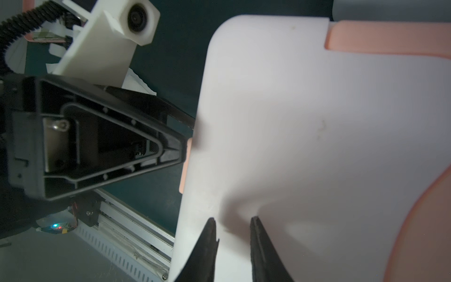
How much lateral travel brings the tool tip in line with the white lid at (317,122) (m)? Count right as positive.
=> 0.046
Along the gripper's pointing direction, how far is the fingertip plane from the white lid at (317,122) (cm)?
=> 1.7
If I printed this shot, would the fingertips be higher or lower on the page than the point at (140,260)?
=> higher
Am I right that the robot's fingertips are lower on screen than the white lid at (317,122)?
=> yes
